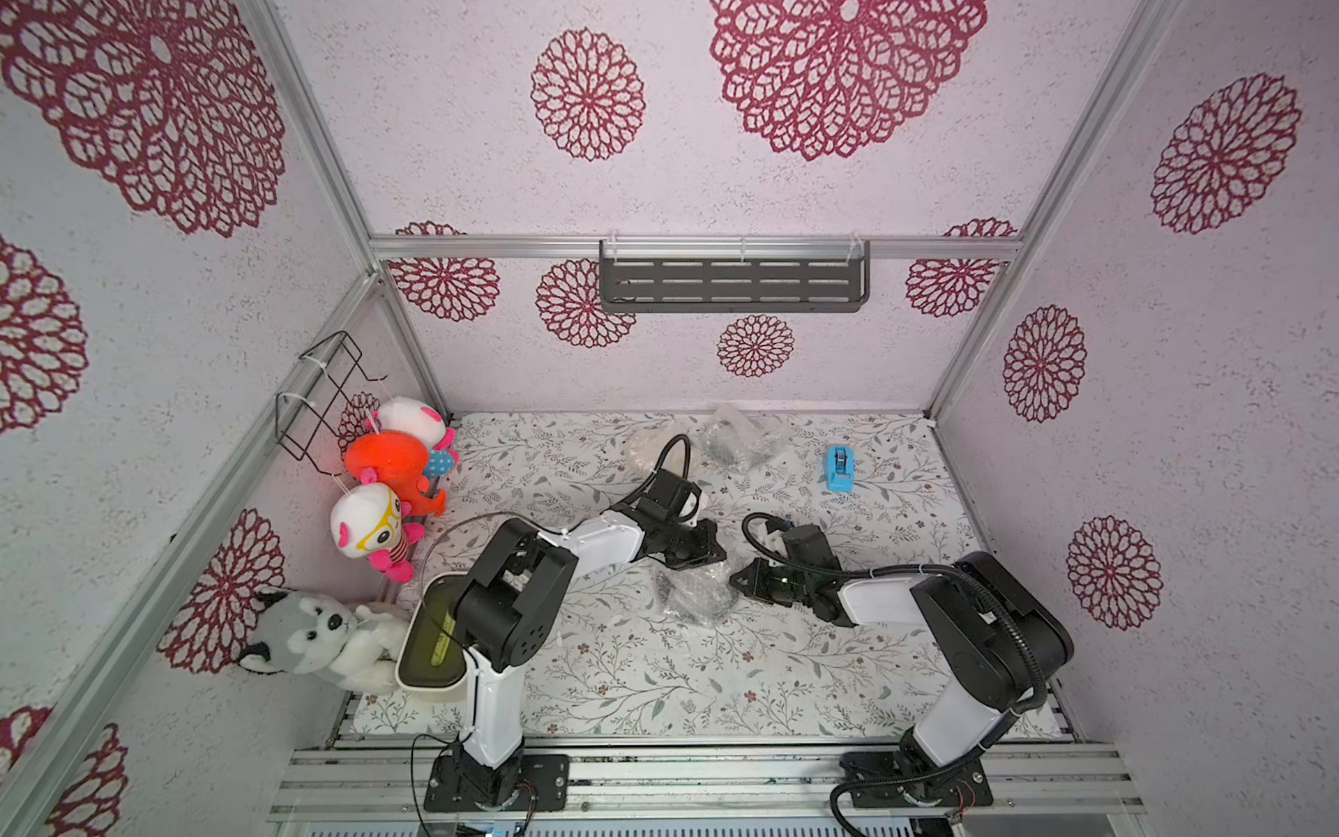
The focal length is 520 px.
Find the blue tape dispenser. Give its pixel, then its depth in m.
(840, 461), 1.098 m
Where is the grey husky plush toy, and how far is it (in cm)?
(359, 649), 77.9 cm
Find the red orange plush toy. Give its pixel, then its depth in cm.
(393, 459), 90.4 cm
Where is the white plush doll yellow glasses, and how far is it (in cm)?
(367, 521), 81.6 cm
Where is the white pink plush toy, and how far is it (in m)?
(416, 418), 0.963 m
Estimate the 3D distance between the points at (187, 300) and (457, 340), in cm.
52.8
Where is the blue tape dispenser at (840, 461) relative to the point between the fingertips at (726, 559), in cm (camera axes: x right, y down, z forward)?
26.1, -17.6, 16.5
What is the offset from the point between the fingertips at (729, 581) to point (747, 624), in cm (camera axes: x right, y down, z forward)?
2.7, 6.8, -3.7
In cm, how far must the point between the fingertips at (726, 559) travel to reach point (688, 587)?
8.8
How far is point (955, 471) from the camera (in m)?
1.197
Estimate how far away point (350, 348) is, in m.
0.861
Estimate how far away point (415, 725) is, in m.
0.806
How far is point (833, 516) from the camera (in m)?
1.059
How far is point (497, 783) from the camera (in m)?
0.657
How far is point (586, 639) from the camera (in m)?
0.897
